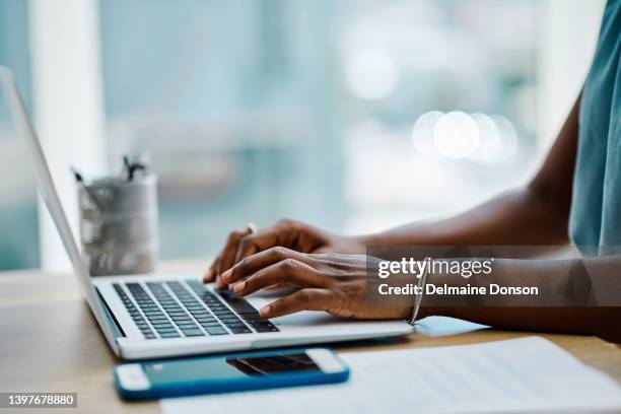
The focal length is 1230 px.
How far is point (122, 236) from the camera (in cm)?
109.2
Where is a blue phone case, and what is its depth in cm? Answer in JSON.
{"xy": [232, 383], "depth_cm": 74.2}
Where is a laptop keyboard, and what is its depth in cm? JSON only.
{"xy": [188, 309], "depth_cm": 90.3}
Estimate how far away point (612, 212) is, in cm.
101.8
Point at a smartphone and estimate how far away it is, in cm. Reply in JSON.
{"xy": [228, 372], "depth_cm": 75.7}
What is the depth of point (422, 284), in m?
0.884
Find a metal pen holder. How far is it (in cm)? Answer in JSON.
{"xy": [120, 224], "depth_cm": 109.0}
